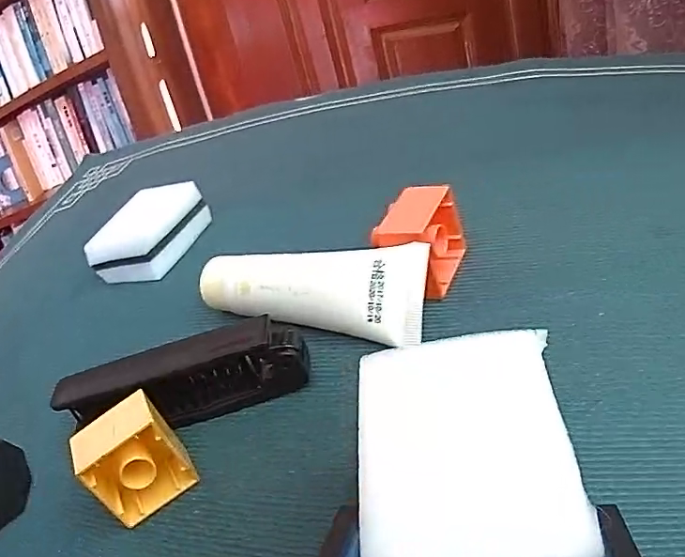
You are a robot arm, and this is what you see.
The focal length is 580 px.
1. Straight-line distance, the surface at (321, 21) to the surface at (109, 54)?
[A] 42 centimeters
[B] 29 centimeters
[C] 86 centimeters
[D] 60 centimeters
[A] 42 centimeters
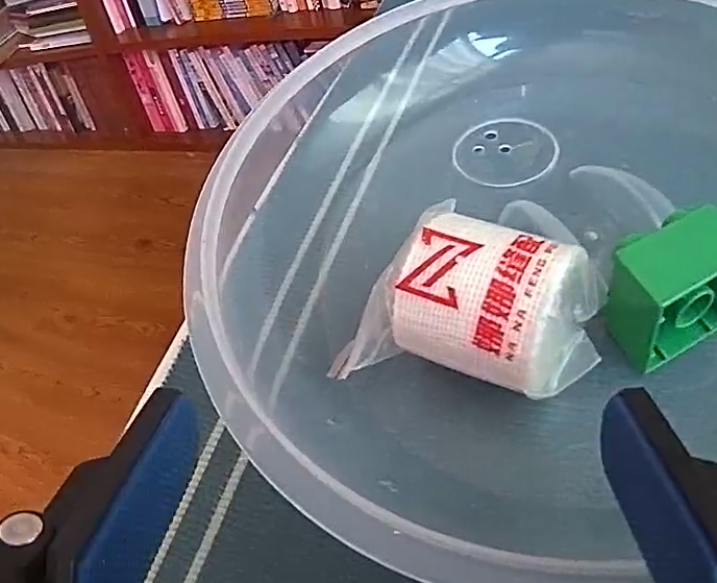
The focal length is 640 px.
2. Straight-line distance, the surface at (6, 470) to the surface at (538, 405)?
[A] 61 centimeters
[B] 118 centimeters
[B] 118 centimeters
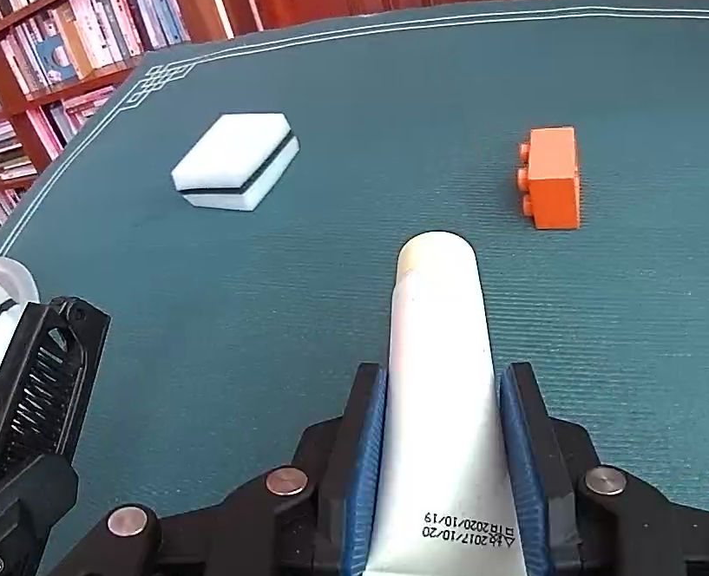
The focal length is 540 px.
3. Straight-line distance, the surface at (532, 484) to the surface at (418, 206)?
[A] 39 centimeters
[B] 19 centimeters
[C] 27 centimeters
[B] 19 centimeters
